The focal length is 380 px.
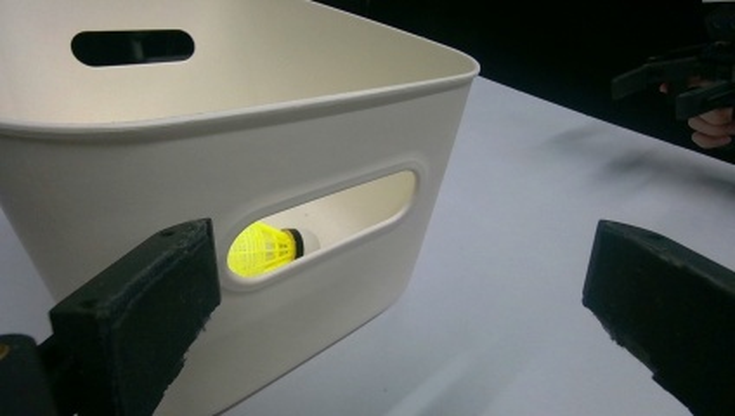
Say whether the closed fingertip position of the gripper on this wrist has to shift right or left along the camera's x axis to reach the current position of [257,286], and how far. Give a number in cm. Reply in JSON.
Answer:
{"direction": "left", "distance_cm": 5.0}

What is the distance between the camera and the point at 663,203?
1.290 ft

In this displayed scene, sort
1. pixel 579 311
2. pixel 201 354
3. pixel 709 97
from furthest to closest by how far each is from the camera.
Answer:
pixel 709 97 > pixel 579 311 > pixel 201 354

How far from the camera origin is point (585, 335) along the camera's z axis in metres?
0.239

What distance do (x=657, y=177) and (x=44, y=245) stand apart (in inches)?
21.68

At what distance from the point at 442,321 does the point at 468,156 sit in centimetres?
24.3

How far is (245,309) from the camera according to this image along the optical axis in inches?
5.51

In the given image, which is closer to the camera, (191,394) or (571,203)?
(191,394)

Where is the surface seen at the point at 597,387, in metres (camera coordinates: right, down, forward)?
(0.129, 0.101, 0.210)

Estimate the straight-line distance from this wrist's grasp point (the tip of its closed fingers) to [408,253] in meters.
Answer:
0.098

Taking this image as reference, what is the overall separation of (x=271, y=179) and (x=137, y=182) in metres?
0.037

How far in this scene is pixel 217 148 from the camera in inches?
3.92

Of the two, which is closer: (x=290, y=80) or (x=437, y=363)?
(x=437, y=363)

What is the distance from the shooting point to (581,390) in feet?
0.681

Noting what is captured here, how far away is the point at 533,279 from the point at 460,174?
148 mm

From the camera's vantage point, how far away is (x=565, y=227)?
33.6 cm

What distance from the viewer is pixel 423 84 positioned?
0.457 ft

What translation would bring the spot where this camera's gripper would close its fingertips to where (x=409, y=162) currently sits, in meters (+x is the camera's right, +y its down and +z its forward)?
(0.009, -0.027, 0.049)

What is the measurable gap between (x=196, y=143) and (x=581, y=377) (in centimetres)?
23.5

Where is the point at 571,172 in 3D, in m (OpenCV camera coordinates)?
(0.232, -0.041, 0.426)

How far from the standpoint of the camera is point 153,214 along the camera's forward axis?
0.097 metres

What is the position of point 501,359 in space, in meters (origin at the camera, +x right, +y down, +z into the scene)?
(0.078, 0.088, 0.218)

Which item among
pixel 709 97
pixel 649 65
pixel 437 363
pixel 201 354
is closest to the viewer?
pixel 201 354

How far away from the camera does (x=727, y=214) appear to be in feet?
1.287

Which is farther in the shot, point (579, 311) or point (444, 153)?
point (579, 311)

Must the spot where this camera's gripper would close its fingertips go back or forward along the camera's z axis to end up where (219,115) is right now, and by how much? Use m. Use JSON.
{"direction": "back", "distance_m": 0.018}

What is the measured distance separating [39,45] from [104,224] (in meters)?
0.247
